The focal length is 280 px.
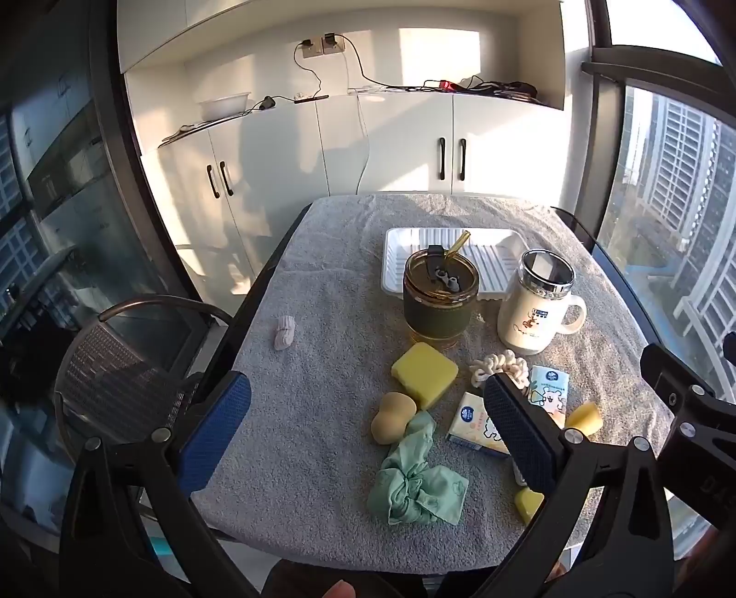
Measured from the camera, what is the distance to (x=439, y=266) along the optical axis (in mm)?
329

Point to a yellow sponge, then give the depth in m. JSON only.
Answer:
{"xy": [423, 376], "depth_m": 0.309}

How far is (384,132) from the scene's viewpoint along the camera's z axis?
0.710 meters

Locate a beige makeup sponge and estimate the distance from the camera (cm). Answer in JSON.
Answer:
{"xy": [392, 416], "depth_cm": 27.0}

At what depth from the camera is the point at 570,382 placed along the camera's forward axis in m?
0.292

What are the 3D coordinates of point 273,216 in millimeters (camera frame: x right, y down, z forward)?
(-323, -273, 937)

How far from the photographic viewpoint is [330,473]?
25.4cm

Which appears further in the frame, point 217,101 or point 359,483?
point 217,101

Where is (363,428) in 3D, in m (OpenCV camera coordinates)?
(-0.002, 0.149, 0.291)

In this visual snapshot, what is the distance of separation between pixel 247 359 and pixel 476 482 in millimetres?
336

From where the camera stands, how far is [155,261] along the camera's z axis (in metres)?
1.010

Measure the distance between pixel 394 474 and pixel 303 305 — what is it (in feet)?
0.994

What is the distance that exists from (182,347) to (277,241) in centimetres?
79.0

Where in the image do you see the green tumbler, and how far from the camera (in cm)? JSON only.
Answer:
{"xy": [440, 299], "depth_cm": 29.1}

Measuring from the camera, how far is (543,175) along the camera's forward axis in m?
0.718

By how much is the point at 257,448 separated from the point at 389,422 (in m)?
0.158

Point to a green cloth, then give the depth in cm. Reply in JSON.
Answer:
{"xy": [413, 484], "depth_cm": 21.1}

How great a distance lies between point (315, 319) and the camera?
42.7cm

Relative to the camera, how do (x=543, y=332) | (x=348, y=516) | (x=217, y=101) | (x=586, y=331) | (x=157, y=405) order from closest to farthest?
(x=348, y=516) < (x=543, y=332) < (x=586, y=331) < (x=157, y=405) < (x=217, y=101)

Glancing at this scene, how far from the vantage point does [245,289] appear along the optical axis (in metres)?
1.207

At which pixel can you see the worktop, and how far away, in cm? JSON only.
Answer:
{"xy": [322, 294], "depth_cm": 46.7}

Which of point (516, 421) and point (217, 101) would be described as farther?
point (217, 101)
